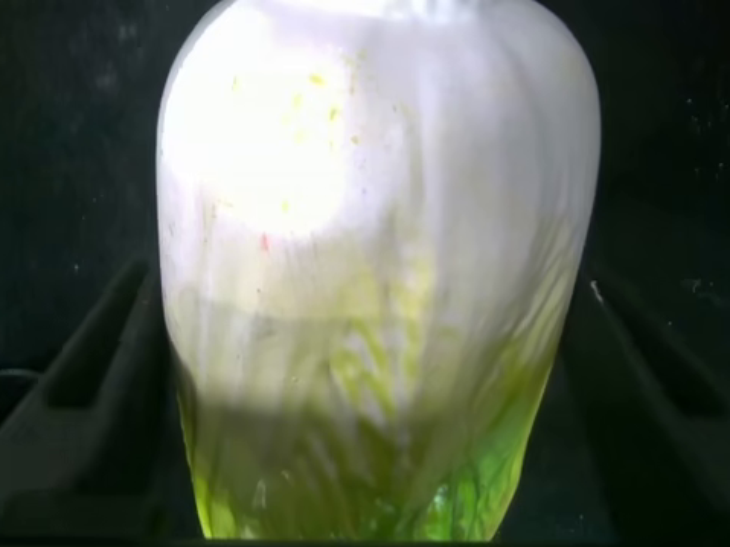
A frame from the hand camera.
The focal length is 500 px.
Camera-to-cabbage @ column 375, row 229 range? Answer: approx. 2.9 inches
Estimate depth: the surface at column 718, row 83. Answer: approx. 4.8 inches
Where along the depth axis is the surface at column 268, row 494, counting from the camera? Answer: approx. 3.4 inches
What's the depth of the surface at column 567, row 87 in this frame? Answer: approx. 3.3 inches
